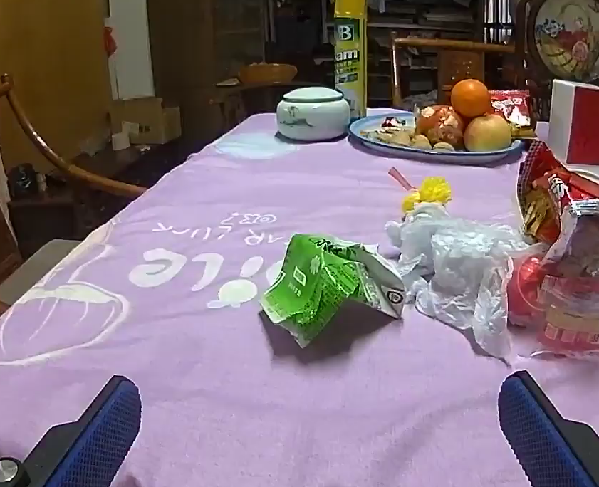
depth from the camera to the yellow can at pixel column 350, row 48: 798 millimetres.
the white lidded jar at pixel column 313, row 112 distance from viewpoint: 760 millimetres.
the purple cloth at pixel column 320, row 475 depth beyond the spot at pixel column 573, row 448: 121 millimetres.
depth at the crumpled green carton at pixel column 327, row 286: 275 millimetres.
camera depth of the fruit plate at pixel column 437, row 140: 702 millimetres.
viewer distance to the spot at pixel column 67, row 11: 1910 millimetres.
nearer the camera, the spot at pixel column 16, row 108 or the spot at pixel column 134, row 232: The spot at pixel column 134, row 232.
